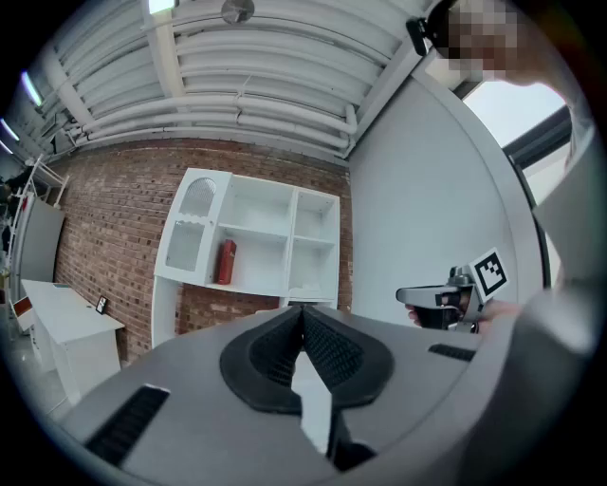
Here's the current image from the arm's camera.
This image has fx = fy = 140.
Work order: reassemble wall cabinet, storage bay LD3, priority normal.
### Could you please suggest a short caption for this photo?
White shelving against a brick wall

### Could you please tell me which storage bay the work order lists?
Bay LD3

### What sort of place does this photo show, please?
It shows an indoor room with brick and plain walls and exposed white pipes along the ceiling.

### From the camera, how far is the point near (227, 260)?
0.730 m.

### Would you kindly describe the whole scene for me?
A wide, fisheye view shows a gripper with dark jaws in the foreground, facing a white cabinet with open shelves, one of which holds a red object. A white desk or counter stands to the left, and on the right a person is partly visible beside another device bearing a black and white square marker. Behind it all are a brick wall, a pale wall and a white ceiling with pipes.

